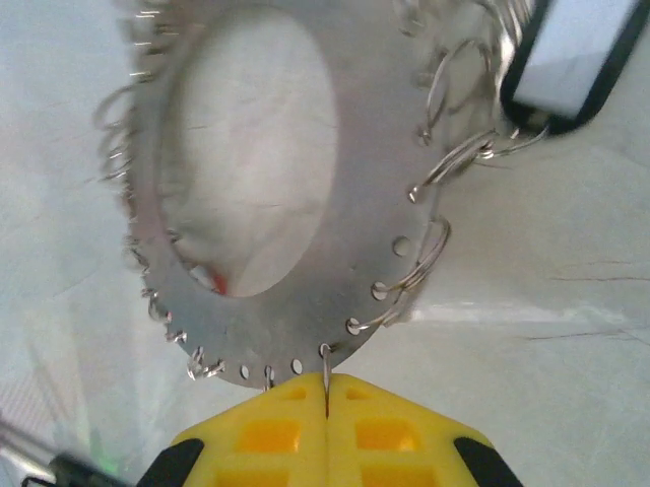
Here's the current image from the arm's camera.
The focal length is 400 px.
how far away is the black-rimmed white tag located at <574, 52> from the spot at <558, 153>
I get 0.9 in.
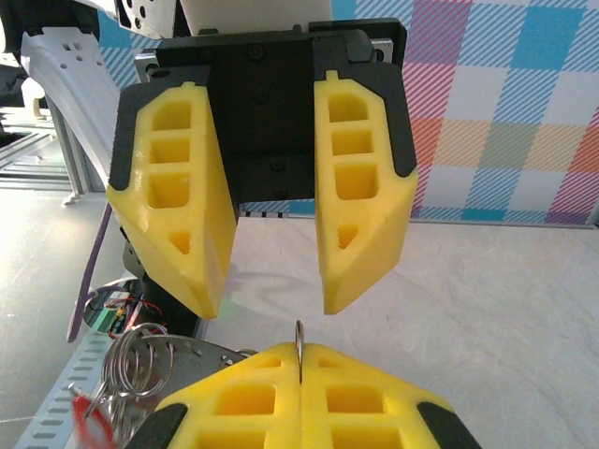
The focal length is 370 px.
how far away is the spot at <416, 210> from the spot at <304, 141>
I get 25.1 in.
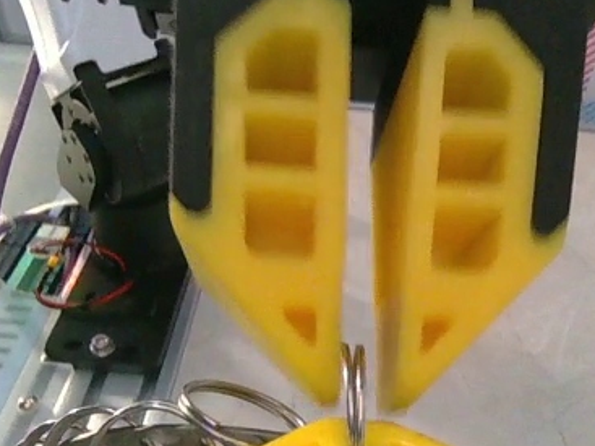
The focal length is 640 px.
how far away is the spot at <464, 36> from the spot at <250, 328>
I get 2.2 in.
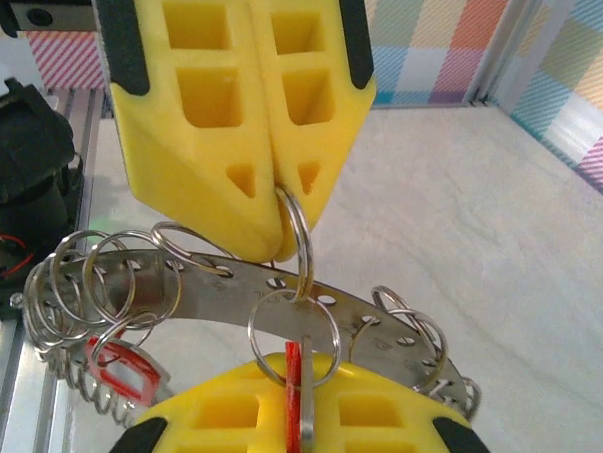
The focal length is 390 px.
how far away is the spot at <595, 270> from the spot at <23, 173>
I get 23.7 in.
